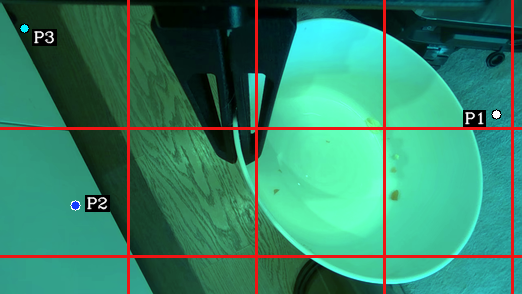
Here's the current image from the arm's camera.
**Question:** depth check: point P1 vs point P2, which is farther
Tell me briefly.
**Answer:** Point P1, I'd say.

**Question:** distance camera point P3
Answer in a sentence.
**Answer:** Point P3 sits about 0.656 metres away.

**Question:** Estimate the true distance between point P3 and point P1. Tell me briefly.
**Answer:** Best guess: 1.162 metres.

